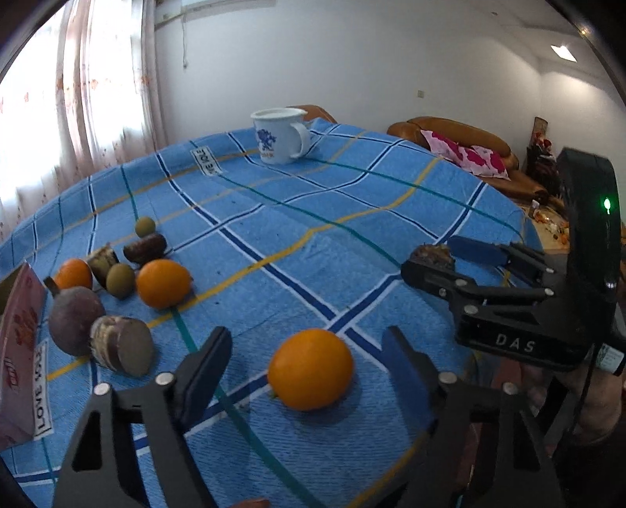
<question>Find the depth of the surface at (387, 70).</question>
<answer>Looks like 6ft.</answer>
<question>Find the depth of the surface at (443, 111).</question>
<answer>Looks like 7ft.</answer>
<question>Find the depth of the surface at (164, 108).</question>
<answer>Looks like 6ft.</answer>
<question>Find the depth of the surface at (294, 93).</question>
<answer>Looks like 6ft.</answer>
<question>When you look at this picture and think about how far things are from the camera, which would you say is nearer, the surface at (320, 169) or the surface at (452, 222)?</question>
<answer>The surface at (452, 222) is nearer the lens.</answer>
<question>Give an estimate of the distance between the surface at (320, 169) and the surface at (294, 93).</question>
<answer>approx 7ft</answer>
